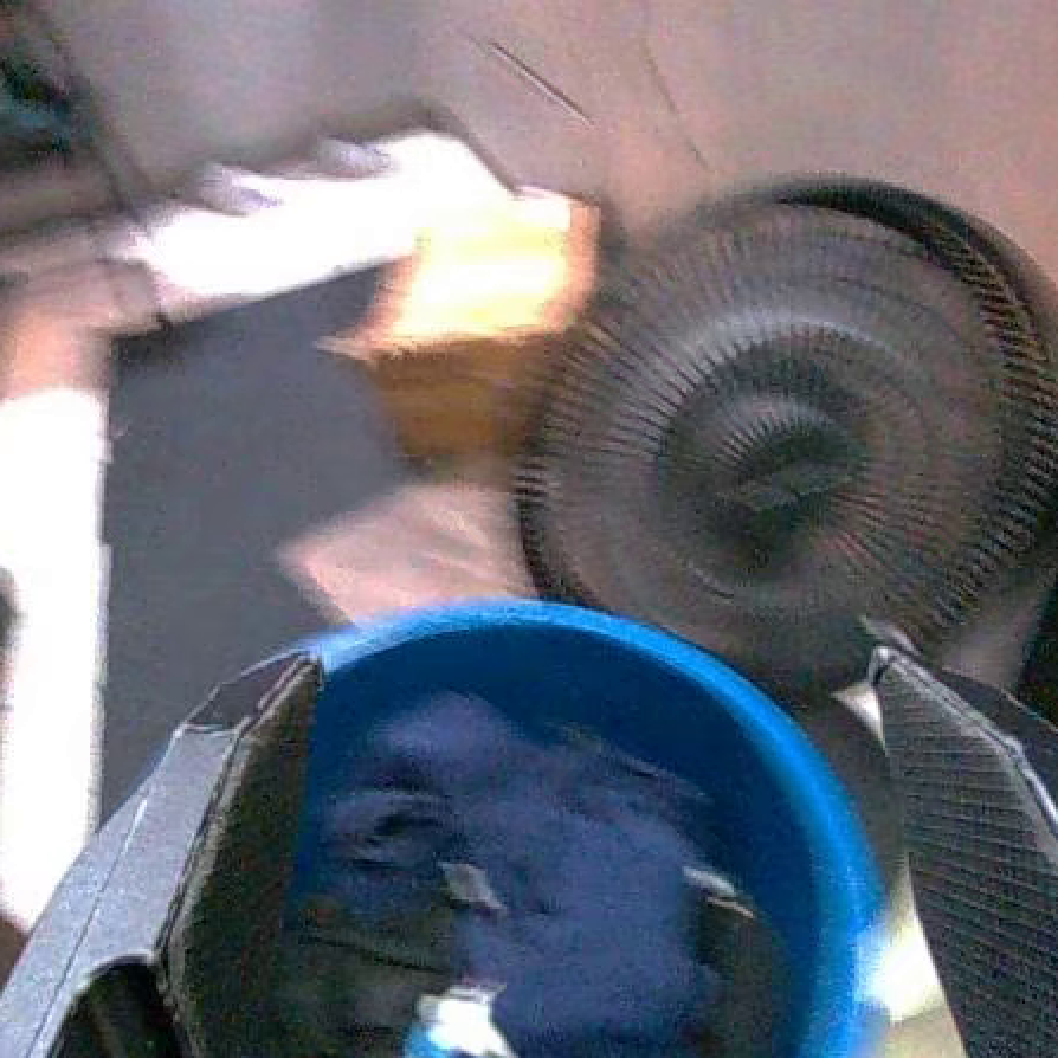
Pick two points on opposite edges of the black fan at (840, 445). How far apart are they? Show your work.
Real span ~ 30.7 cm
Edge pixels: (573, 335), (1050, 532)
Apparent span = sqrt((1050 - 573)**2 + (532 - 335)**2) = 516 px
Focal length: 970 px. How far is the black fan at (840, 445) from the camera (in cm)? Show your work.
Depth = focal length * real span / apparent span = 970 * 30.7 / 516 = 57.7 cm
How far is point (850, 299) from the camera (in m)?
0.54
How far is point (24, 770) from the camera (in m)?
1.17
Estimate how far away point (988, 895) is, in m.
0.08
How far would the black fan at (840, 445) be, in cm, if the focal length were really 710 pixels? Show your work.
Depth = focal length * real span / apparent span = 710 * 30.7 / 516 = 42.2 cm
